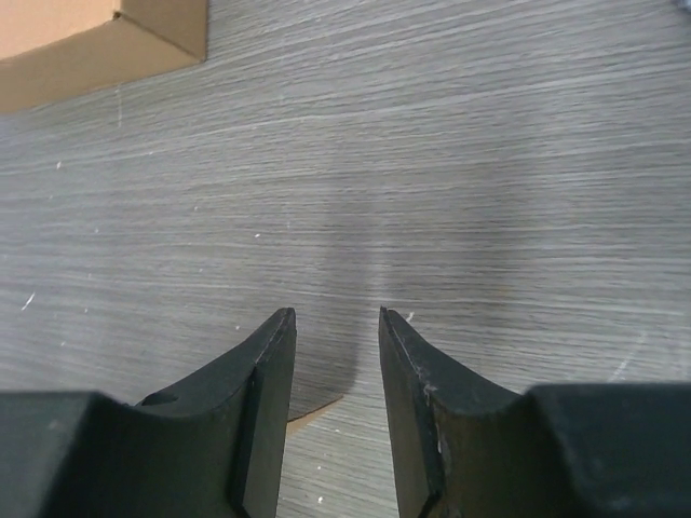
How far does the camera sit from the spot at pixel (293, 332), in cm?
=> 13.9 centimetres
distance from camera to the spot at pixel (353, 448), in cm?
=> 22.2 centimetres
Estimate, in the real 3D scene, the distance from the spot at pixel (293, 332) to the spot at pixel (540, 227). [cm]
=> 11.7 centimetres
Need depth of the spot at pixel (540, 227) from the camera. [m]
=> 0.182 metres
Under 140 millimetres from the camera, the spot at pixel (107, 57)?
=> No
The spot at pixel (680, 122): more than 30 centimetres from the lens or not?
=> No
